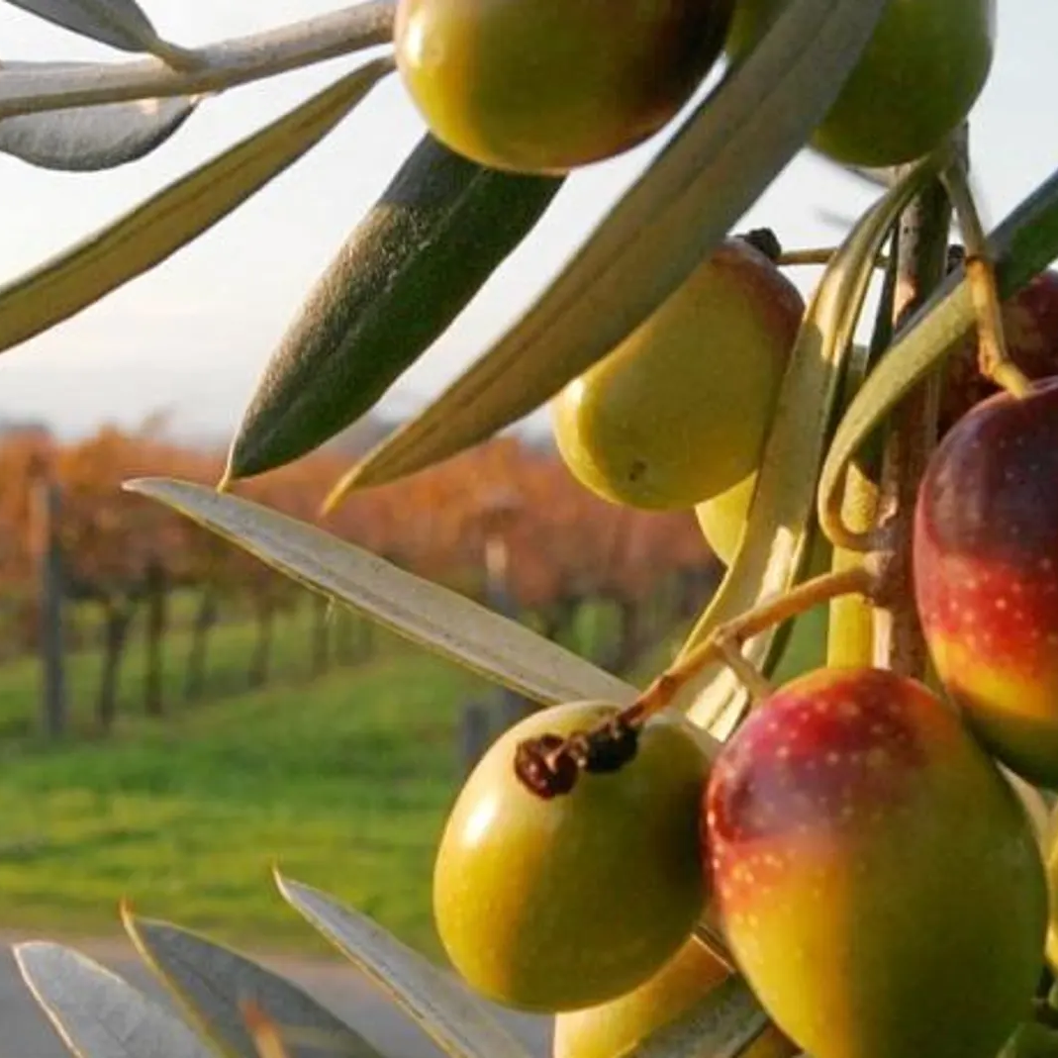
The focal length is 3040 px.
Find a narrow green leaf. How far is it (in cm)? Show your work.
Location: (797, 457)
Opposite edges: (707, 727), (910, 169)
Size in pixels = √((910 − 707)² + (727 − 169)²) = 594 px
Physical size ≈ 3.8 cm
Distance from the camera = focal length × physical size ÷ size in pixels = 3040 × 3.8 ÷ 594 = 19.4 cm
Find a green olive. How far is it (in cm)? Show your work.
Location: (575, 867)
Opposite edges: (473, 987), (695, 727)
Size in pixels = √((695 − 473)² + (987 − 727)²) = 342 px
Physical size ≈ 2.1 cm
Distance from the camera = focal length × physical size ÷ size in pixels = 3040 × 2.1 ÷ 342 = 18.7 cm
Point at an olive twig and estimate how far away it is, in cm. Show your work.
Location: (910, 436)
Opposite edges: (895, 669), (928, 185)
Size in pixels = √((928 − 895)² + (669 − 185)²) = 485 px
Physical size ≈ 3.0 cm
Distance from the camera = focal length × physical size ÷ size in pixels = 3040 × 3.0 ÷ 485 = 18.8 cm
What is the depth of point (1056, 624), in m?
0.173
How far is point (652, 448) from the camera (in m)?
0.205
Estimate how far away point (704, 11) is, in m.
0.172
